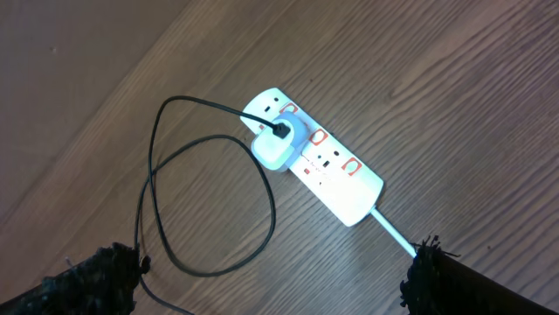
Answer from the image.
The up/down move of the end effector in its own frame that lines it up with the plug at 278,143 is 5.2 cm down.
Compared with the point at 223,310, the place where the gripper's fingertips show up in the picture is higher.
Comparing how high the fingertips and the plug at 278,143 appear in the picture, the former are lower.
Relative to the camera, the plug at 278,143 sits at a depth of 32.6 cm.
